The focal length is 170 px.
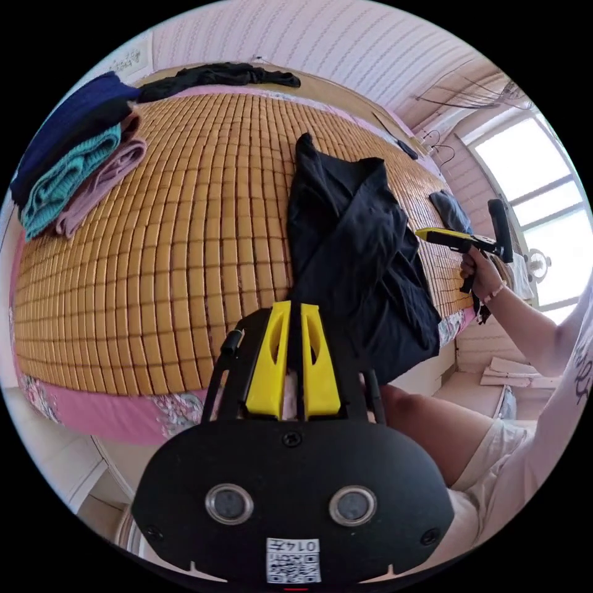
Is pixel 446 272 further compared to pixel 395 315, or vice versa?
pixel 446 272

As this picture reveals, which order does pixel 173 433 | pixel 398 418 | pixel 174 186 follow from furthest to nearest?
pixel 398 418
pixel 174 186
pixel 173 433

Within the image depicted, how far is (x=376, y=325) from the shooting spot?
0.387 metres

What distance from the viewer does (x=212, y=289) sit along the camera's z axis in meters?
0.274

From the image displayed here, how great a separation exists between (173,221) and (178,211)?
2.4cm

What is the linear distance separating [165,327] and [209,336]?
0.079m

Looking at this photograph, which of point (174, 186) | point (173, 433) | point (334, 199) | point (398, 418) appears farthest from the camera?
point (398, 418)

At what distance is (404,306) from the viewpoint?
41.8cm

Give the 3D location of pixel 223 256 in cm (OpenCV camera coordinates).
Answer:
(-13.4, -8.1, 28.7)

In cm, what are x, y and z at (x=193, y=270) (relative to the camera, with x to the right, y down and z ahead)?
(-18.0, -5.4, 26.5)

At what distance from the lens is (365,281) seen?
1.245ft

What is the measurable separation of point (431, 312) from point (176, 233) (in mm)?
735

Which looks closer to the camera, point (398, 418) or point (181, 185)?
point (181, 185)

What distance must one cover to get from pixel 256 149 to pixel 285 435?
0.550 meters

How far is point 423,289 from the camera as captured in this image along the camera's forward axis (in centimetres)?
48.9

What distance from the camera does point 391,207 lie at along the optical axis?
456 mm

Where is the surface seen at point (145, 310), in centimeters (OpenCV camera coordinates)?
(-25.7, 1.4, 22.4)

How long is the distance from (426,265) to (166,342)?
774 mm

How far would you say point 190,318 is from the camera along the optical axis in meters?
0.255

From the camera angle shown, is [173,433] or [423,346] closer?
[173,433]

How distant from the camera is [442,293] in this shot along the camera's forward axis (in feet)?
1.828

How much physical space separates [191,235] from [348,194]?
408 mm

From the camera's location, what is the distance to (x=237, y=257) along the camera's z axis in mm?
296
